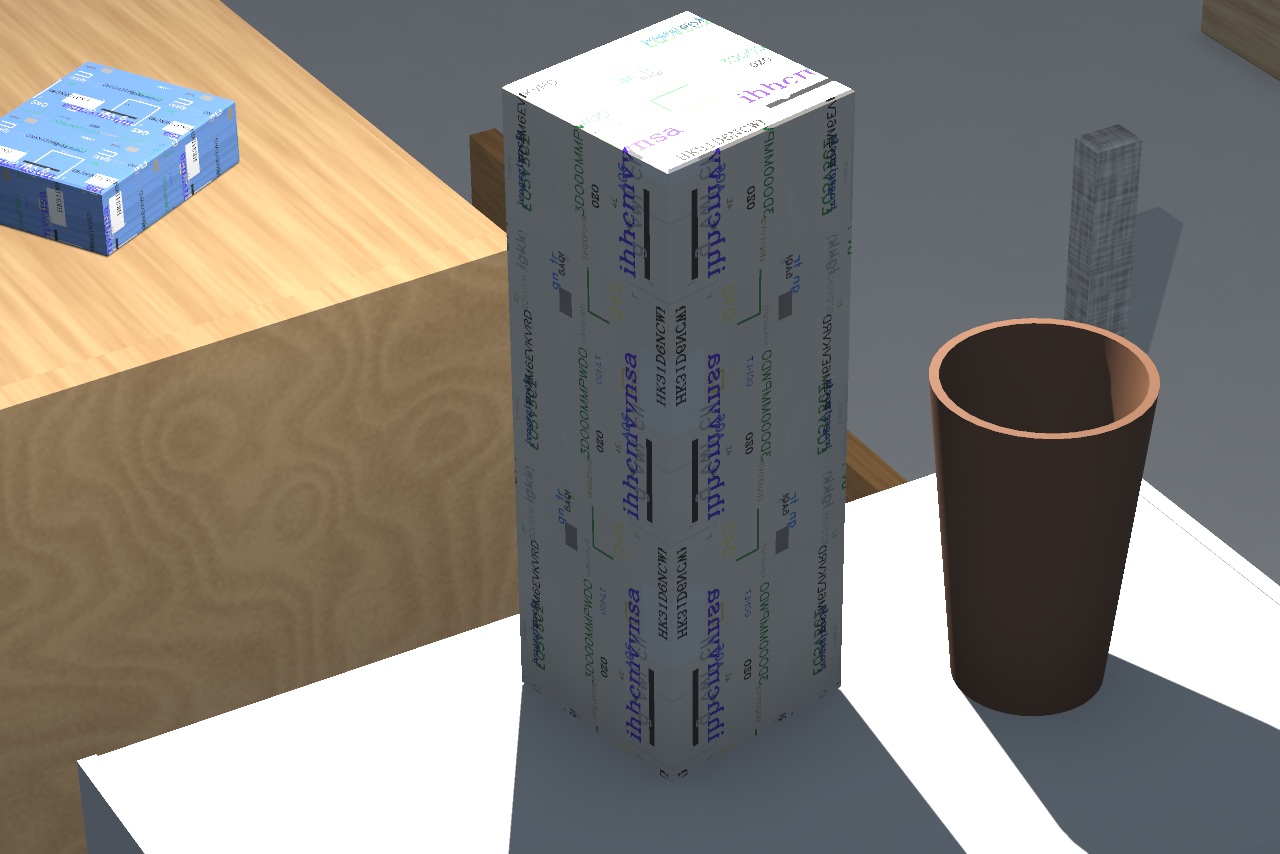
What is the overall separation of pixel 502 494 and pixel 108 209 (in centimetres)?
20.3

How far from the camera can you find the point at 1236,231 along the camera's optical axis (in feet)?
13.25

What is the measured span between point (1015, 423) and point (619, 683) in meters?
0.15

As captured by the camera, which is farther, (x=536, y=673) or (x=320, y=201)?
(x=320, y=201)

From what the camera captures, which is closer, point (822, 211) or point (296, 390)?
point (822, 211)

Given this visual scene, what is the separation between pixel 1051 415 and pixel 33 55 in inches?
25.45

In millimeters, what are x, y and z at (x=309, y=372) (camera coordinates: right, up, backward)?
(-129, 21, -1426)

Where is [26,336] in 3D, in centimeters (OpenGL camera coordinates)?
(-23.6, 3.5, -140.0)

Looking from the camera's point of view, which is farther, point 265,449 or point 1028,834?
point 265,449

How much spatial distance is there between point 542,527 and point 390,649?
0.44 m

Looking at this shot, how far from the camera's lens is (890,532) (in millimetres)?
1199

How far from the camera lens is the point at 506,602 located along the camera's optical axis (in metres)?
1.54

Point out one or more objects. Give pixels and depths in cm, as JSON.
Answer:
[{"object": "box", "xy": [679, 385], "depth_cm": 101.4}]

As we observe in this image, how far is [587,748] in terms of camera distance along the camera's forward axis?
1103mm

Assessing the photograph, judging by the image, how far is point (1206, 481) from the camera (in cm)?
361.6

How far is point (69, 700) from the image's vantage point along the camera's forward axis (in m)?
1.44

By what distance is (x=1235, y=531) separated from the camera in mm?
3541

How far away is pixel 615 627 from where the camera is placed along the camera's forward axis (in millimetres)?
1078
